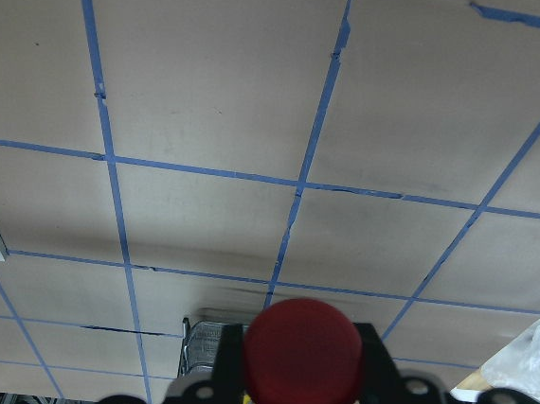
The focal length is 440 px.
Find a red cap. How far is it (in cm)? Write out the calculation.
Position in the image: (302, 348)
Endpoints: (244, 358), (360, 358)
Apparent span = 360 - 244 = 116 px
Actual span ≈ 3.3 cm
Depth = focal length · actual span / apparent span = 440 · 3.3 / 116 = 12.5 cm
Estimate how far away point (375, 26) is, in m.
0.40
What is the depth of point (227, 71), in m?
0.45
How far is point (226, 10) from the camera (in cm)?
40.1
